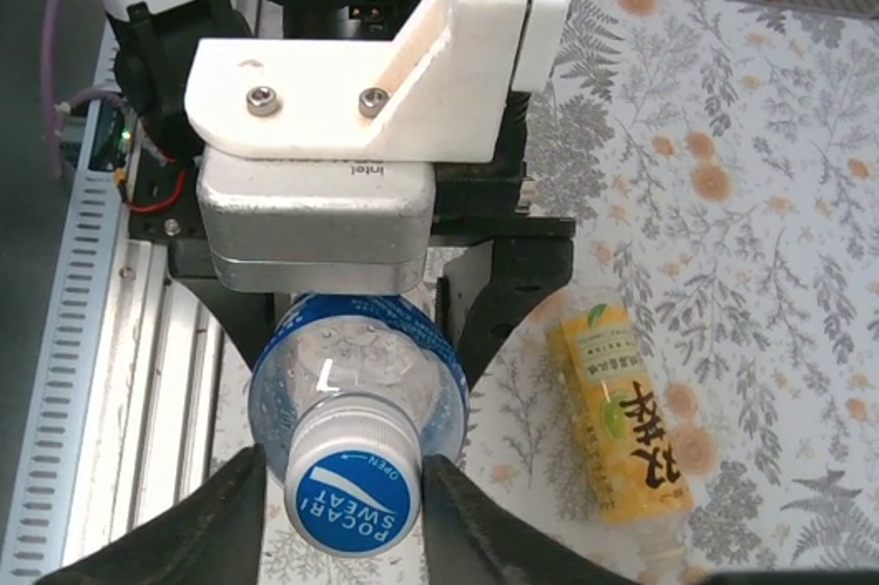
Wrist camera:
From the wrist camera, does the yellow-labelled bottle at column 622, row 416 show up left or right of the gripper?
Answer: right
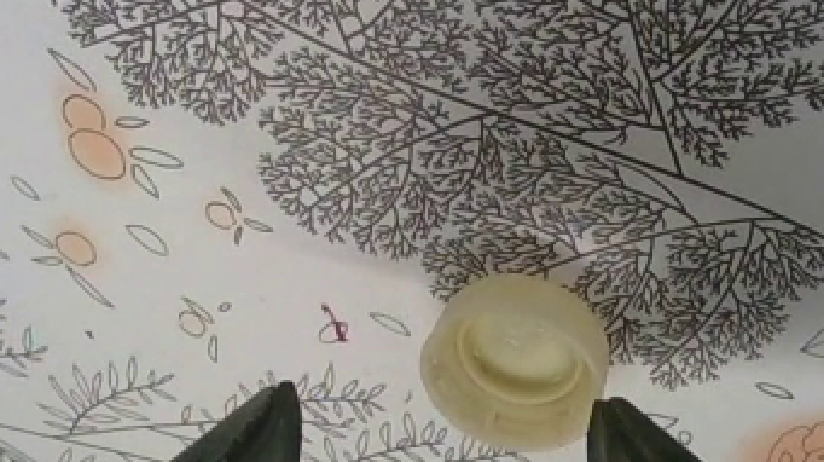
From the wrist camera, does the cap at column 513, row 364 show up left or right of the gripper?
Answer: right
